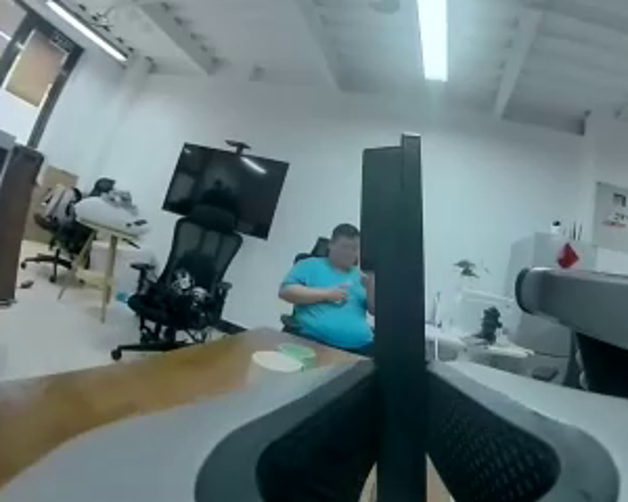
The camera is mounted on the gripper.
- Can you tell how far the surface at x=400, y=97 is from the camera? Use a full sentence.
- Relative to the camera, the surface at x=400, y=97 sits at a depth of 2.74 metres.
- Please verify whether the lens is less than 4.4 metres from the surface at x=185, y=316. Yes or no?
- yes
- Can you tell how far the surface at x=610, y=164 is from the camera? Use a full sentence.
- The depth of the surface at x=610, y=164 is 1.83 metres.
